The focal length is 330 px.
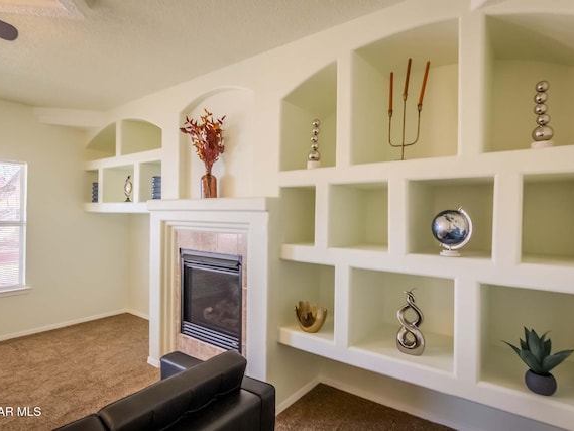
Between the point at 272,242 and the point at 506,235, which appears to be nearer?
the point at 506,235

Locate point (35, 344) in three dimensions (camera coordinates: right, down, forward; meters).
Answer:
(-2.66, 1.37, 3.55)

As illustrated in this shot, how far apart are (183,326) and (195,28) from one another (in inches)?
94.5

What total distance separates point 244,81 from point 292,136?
0.64 m

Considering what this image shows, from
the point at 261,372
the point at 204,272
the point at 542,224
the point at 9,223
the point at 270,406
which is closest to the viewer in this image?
the point at 270,406

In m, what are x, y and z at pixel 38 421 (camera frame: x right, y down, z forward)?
(-1.67, 1.38, 2.25)

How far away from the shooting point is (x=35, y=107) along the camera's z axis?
3.88m

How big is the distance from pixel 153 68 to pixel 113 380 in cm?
266

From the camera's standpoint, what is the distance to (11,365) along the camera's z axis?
10.0ft

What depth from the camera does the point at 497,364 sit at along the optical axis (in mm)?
1828

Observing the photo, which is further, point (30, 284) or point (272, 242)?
point (30, 284)

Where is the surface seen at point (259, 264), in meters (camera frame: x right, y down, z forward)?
(-0.19, 0.35, 2.37)

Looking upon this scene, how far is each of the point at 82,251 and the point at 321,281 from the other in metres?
3.29

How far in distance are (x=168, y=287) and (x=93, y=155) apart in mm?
2502

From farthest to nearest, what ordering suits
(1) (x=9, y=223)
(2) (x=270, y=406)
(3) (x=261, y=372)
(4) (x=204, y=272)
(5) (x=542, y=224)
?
(1) (x=9, y=223), (4) (x=204, y=272), (3) (x=261, y=372), (5) (x=542, y=224), (2) (x=270, y=406)

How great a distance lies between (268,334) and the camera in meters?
2.33

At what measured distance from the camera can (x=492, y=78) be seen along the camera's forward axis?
6.83 feet

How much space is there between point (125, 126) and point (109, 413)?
353 centimetres

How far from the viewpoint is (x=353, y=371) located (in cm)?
262

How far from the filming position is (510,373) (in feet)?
5.64

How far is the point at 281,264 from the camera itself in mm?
2437

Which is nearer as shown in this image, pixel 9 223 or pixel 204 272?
pixel 204 272

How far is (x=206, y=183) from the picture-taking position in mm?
2890
